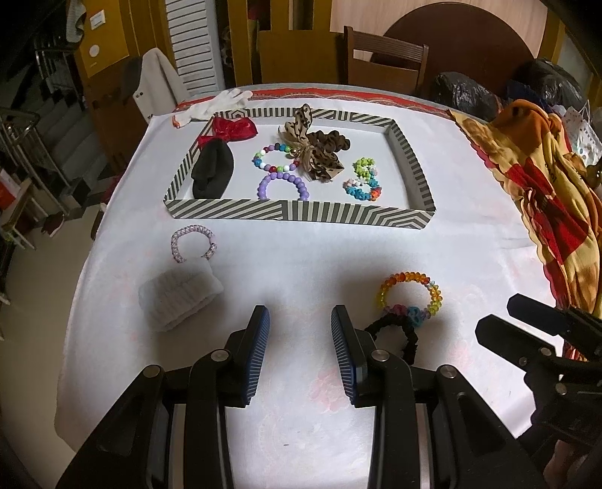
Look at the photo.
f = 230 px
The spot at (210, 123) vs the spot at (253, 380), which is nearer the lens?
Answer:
the spot at (253, 380)
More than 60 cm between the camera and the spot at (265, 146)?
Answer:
no
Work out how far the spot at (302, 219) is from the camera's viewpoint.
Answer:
26.6 cm
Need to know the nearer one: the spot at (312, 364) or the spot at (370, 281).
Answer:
the spot at (312, 364)
